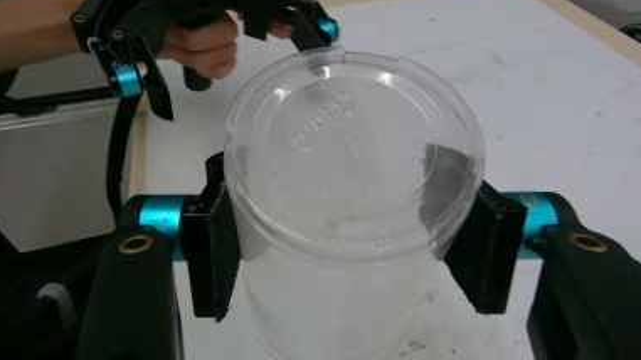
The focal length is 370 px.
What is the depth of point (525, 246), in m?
0.079
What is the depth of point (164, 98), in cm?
17.3
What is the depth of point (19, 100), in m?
1.325
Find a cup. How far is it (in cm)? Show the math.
Position in the image: (354, 153)
Opposite edges: (233, 203), (471, 203)
Apparent span = 471 − 233 = 238 px
True span ≈ 5.0 cm
Distance from the camera = focal length × true span / apparent span = 370 × 5.0 / 238 = 7.8 cm
